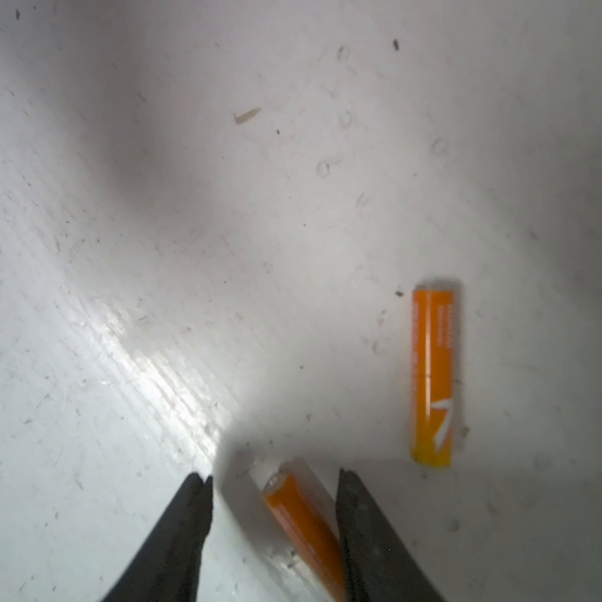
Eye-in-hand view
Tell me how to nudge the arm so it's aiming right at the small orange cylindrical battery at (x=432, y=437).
right 4.2 cm, up 1.9 cm

